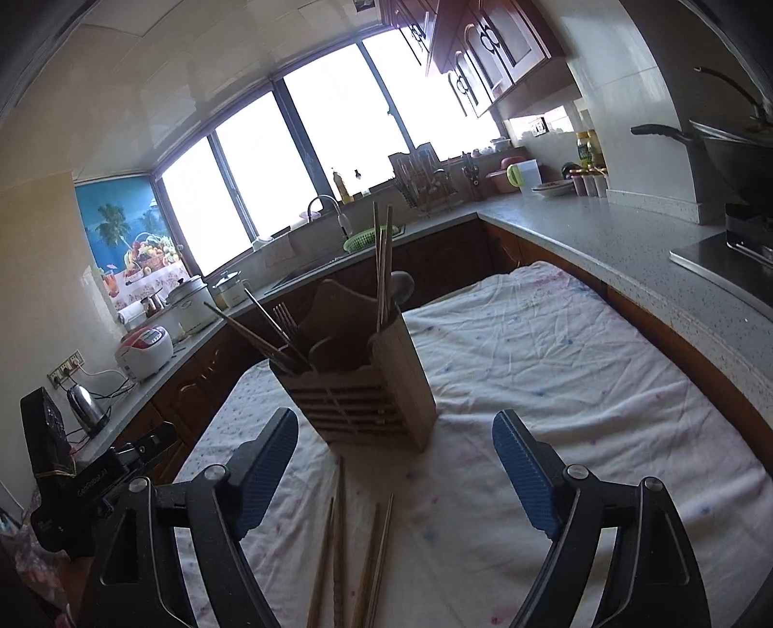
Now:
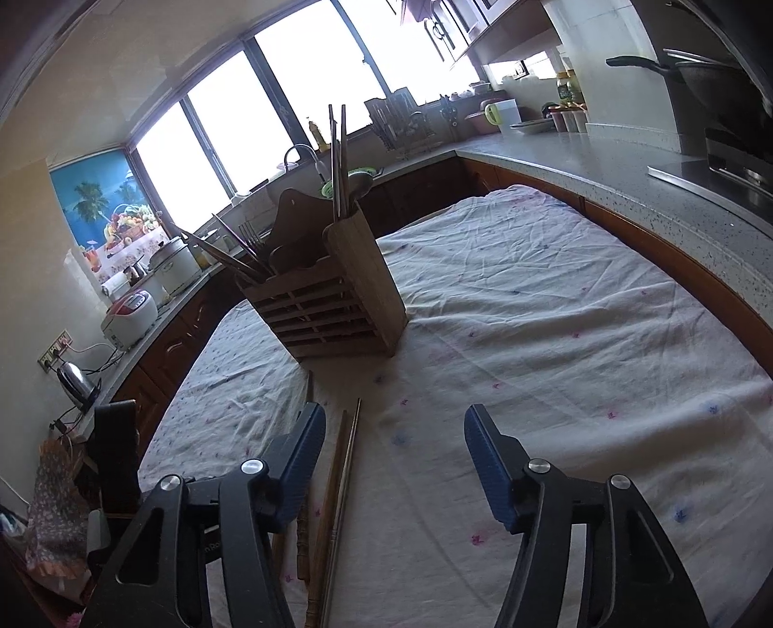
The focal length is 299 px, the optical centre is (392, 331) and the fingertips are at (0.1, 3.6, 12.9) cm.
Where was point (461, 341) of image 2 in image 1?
[488, 444]
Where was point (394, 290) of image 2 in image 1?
[428, 392]
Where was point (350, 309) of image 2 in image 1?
[386, 411]
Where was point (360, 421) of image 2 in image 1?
[393, 515]
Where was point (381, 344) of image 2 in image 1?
[413, 443]
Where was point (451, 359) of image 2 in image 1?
[478, 462]
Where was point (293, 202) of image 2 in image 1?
[332, 297]
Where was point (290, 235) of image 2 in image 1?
[329, 329]
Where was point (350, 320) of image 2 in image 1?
[386, 420]
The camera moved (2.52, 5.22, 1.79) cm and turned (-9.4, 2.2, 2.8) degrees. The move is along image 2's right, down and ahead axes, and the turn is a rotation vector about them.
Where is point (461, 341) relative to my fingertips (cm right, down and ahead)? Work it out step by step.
In image 1: (488, 444)
Lens distortion: too large to triangulate
Estimated depth: about 27.0 cm
Right of the camera = (x - centre x) * depth / focal length = (461 - 392) * 27.0 / 299 = 6.2 cm
Down from the camera = (y - centre y) * depth / focal length = (341 - 331) * 27.0 / 299 = 0.9 cm
Offset = (right, down, depth) - fingertips = (6.2, 0.9, 27.0) - (0.1, 3.6, 12.9) = (6.1, -2.7, 14.1) cm
Would the fingertips close on that exact spot? no
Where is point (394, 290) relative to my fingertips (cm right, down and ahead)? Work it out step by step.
In image 1: (428, 392)
Lens distortion: small
Corrected for the turn = (428, 392) rotated by (9.4, -2.2, -2.8) degrees = (417, 340)
Shift in y = 340 - 290 = 50 px
Pixels from centre = 340 - 331 = 9 px
Depth = (focal length * move down - pixels from centre * move ahead) / shift = (299 * 5.22 - 9 * 1.79) / 50 = (1560.78 - 16.11) / 50 = 1544.67 / 50 = 30.9 cm
Right of the camera = (x - centre x) * depth / focal length = (394 - 392) * 30.9 / 299 = 0.2 cm
Down from the camera = (y - centre y) * depth / focal length = (290 - 331) * 30.9 / 299 = -4.2 cm
Offset = (right, down, depth) - fingertips = (0.2, -4.2, 30.9) - (0.1, 3.6, 12.9) = (0.1, -7.8, 18.0) cm
Would the fingertips close on that exact spot? no
